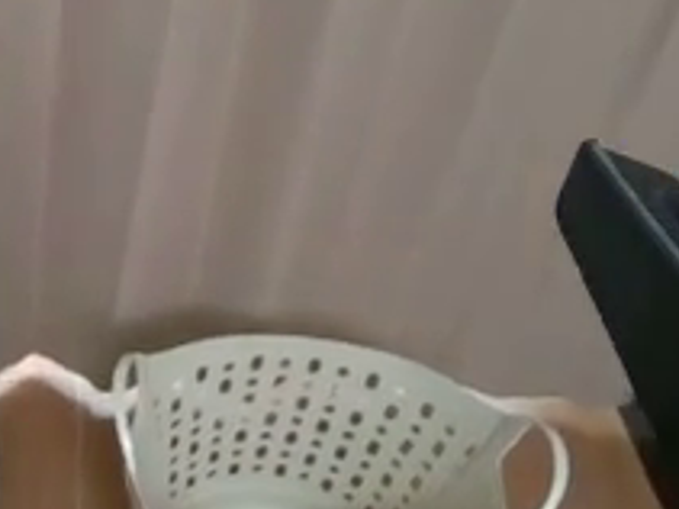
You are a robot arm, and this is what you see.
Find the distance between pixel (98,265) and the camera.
1.30m
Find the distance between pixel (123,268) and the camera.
1.32m
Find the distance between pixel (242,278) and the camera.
1.37m
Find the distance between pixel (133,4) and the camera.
1.05m
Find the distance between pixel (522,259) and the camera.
1.44m
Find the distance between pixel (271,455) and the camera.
1.35m
